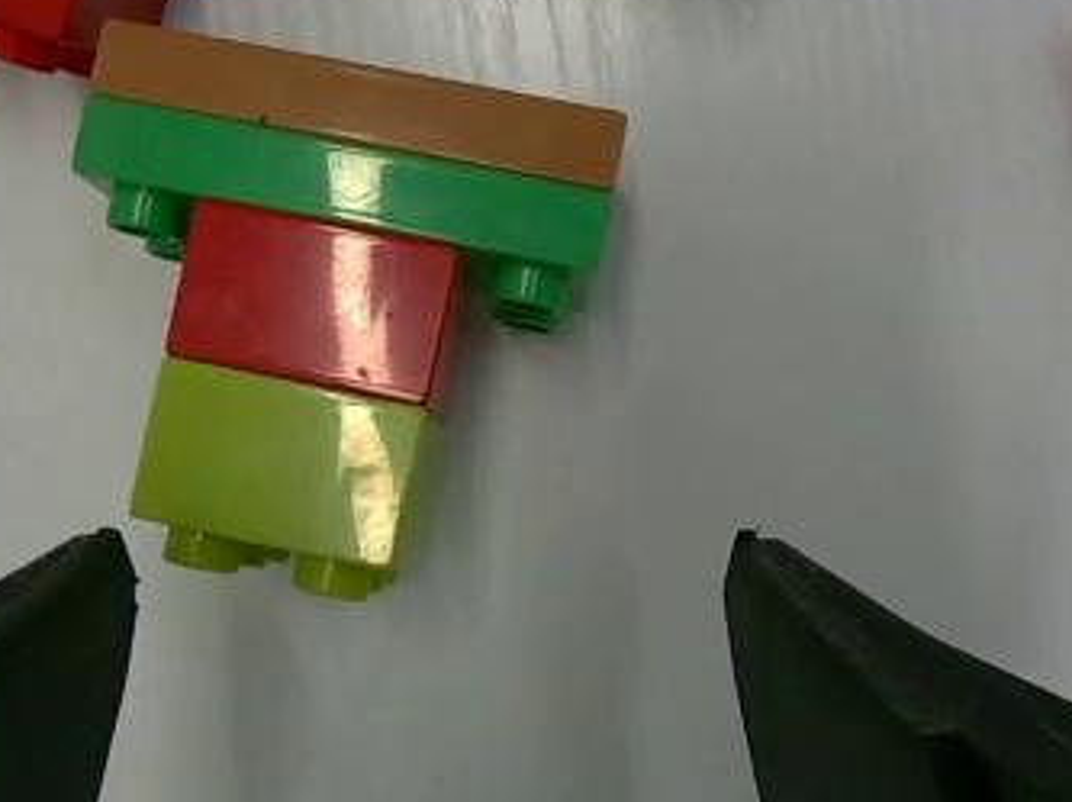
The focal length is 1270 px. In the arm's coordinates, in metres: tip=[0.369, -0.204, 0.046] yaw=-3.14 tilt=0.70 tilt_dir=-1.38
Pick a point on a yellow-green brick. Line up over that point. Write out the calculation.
Yellow-green brick: at (265, 471)
Going straight down, the gripper lands at: (476, 493)
Gap right in the picture ≈ -0.018 m
Gap up in the picture ≈ 0.013 m
Picture right, in the arm's axes = (cos(yaw), sin(yaw)) = (cos(-3.14), sin(-3.14)) = (-1.000, -0.002)
Picture up, in the arm's axes = (-sin(yaw), cos(yaw)) = (0.002, -1.000)
Move = gap right × picture right + gap up × picture up = -0.018 × (-1.000, -0.002) + 0.013 × (0.002, -1.000) = (0.018, -0.013) m
Target = tip + move = (0.369, -0.204) + (0.018, -0.013) = (0.387, -0.217) m
Length of the move = √(0.018² + (-0.013)²) = 0.022 m
Already lined up (within 0.02 m)? 0.022 ≥ 0.02, so no
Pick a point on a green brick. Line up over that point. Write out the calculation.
Green brick: at (529, 230)
Going straight down, the gripper lands at: (476, 493)
Gap right in the picture ≈ 0.011 m
Gap up in the picture ≈ 0.040 m
Picture right, in the arm's axes = (cos(yaw), sin(yaw)) = (cos(-3.14), sin(-3.14)) = (-1.000, -0.002)
Picture up, in the arm's axes = (-sin(yaw), cos(yaw)) = (0.002, -1.000)
Move = gap right × picture right + gap up × picture up = 0.011 × (-1.000, -0.002) + 0.040 × (0.002, -1.000) = (-0.011, -0.040) m
Target = tip + move = (0.369, -0.204) + (-0.011, -0.040) = (0.358, -0.244) m
Length of the move = √((-0.011)² + (-0.040)²) = 0.041 m
Already lined up (within 0.02 m)? 0.041 ≥ 0.02, so no
